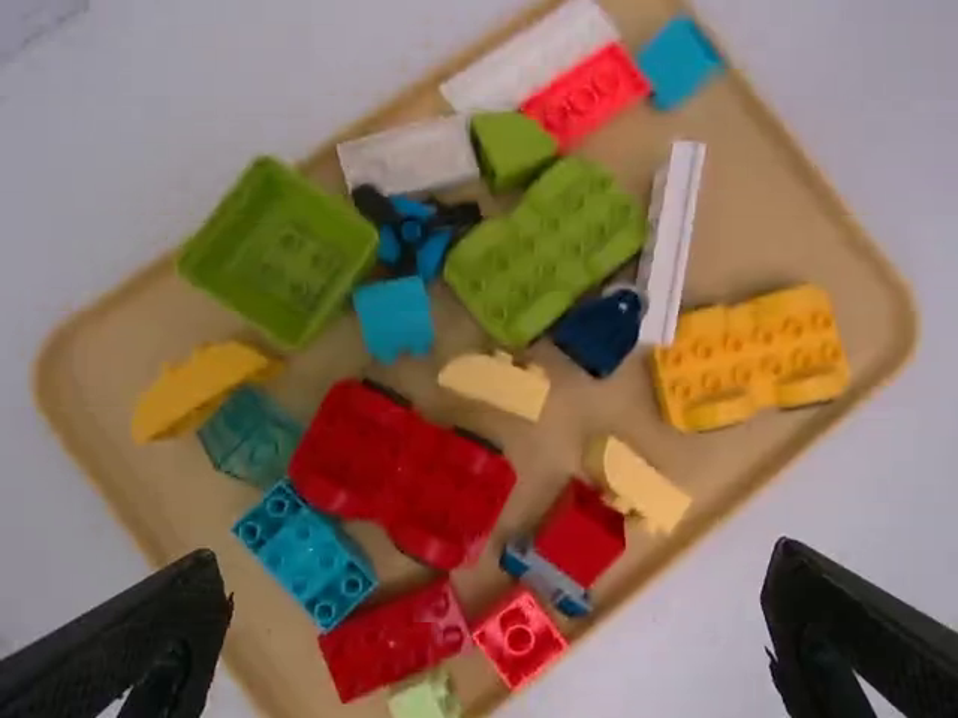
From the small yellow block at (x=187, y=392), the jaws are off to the right as seen in the photo.
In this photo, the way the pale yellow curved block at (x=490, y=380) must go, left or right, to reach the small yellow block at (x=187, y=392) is left.
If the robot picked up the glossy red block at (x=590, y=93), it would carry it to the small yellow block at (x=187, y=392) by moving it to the left in the frame.
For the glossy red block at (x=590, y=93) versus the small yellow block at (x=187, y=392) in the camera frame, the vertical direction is up.
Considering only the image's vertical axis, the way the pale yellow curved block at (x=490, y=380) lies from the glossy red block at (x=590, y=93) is down.
